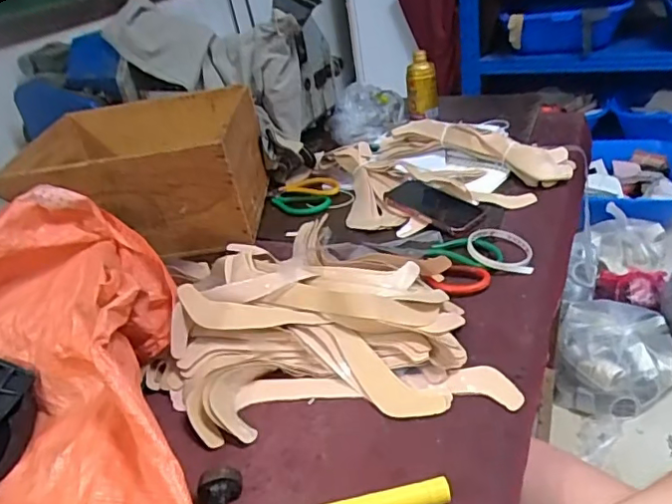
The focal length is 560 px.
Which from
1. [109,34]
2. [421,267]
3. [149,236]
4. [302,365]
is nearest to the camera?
[302,365]

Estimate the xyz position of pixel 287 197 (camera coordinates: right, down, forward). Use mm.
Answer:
(-82, -91, 948)

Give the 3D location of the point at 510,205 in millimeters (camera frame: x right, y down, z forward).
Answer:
(262, -70, 831)

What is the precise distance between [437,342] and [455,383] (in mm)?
49

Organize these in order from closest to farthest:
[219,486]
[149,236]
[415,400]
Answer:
[219,486], [415,400], [149,236]

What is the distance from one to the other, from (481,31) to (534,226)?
181.6 cm

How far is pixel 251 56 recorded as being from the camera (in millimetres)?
992

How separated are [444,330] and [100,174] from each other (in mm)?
508

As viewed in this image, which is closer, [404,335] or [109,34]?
[404,335]

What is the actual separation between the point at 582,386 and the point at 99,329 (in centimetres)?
113.6

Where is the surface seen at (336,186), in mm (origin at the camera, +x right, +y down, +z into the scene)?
(2, -111, 959)

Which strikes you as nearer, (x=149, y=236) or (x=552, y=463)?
(x=552, y=463)

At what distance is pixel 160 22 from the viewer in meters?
1.05

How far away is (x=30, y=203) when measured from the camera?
64.4 cm

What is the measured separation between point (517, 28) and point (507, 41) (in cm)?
6.9

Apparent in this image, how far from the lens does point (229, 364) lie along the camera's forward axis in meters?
0.61

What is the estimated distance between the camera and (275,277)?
2.168 ft

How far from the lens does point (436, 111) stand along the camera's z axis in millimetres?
1156

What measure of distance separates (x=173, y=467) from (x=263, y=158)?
62.3 centimetres

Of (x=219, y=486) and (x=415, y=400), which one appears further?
(x=415, y=400)

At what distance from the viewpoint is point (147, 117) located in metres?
0.97

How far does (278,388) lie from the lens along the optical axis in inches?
23.07

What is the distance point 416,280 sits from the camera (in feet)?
2.20
